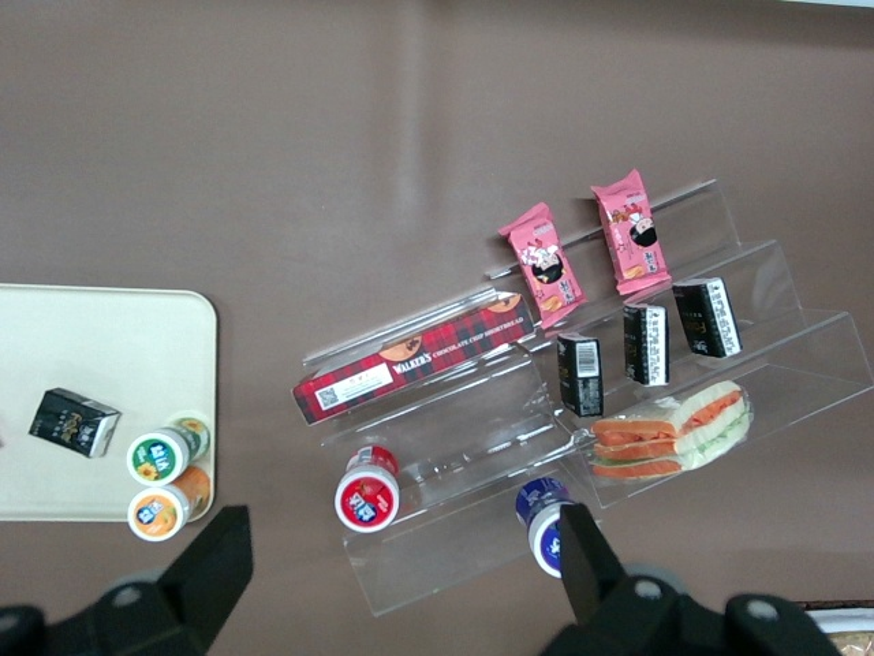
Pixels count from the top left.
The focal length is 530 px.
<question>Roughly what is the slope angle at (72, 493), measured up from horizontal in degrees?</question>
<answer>1</answer>
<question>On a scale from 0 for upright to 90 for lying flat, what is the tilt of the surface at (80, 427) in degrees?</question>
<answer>87</answer>
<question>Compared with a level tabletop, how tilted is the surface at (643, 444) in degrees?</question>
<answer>77</answer>
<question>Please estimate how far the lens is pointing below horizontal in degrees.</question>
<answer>86</answer>
